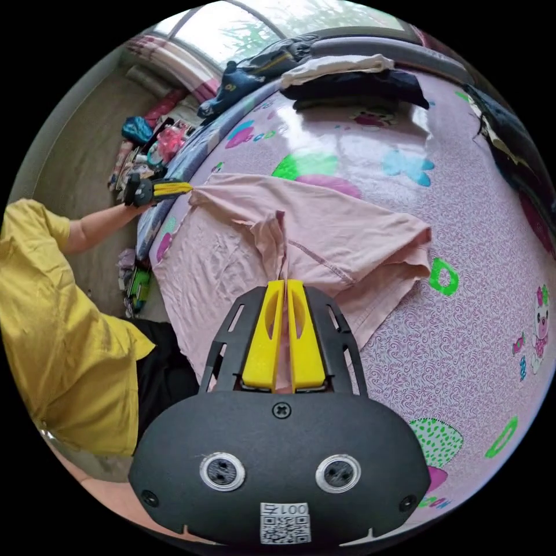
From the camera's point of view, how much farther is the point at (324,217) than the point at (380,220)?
4.1 cm
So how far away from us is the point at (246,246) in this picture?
29.4 cm
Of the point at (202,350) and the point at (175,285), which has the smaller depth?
the point at (202,350)
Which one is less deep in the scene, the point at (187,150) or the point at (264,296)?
the point at (264,296)
